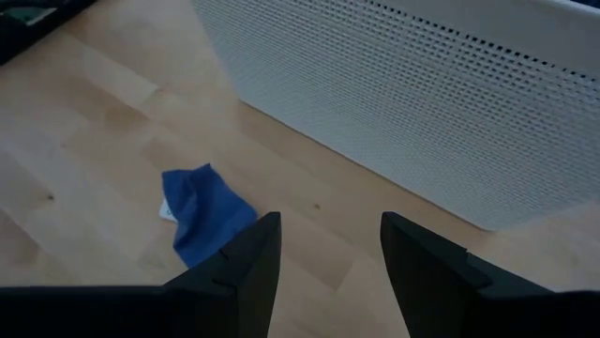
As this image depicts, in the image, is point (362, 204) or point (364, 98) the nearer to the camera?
point (364, 98)

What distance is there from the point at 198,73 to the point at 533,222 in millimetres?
427

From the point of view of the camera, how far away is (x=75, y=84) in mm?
410

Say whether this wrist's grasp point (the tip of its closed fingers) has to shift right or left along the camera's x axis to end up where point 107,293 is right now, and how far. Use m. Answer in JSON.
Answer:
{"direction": "left", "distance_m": 0.033}

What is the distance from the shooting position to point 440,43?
158 millimetres

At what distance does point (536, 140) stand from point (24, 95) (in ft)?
1.85

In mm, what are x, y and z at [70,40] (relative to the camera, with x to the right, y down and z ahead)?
(-347, -195, 452)

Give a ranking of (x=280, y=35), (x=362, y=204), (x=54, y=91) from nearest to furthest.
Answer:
(x=280, y=35), (x=362, y=204), (x=54, y=91)

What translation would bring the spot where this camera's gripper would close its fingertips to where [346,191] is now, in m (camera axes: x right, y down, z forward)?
(0.037, 0.003, 0.213)

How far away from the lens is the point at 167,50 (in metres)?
0.43

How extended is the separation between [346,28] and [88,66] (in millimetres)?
411

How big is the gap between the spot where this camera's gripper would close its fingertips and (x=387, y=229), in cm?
2.0

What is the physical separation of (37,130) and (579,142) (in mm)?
526

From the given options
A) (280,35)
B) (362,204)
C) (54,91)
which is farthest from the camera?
(54,91)

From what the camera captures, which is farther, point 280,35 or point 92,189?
point 92,189

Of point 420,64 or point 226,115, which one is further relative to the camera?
point 226,115

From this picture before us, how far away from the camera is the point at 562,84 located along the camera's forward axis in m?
0.14

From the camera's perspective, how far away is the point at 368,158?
31.0 centimetres

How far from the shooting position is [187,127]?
368 mm

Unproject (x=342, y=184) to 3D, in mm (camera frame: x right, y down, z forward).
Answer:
(44, 15, 326)

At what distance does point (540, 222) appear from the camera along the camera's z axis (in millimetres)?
297

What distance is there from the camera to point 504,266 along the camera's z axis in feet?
0.92

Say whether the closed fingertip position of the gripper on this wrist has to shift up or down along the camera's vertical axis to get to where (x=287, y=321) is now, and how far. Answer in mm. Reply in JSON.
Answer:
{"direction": "down", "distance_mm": 114}

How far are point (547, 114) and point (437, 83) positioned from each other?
5.7cm

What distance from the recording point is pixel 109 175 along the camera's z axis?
1.123 ft

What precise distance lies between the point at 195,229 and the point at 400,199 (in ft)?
0.68

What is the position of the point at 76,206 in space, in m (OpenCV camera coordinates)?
(-0.244, 0.038, 0.326)
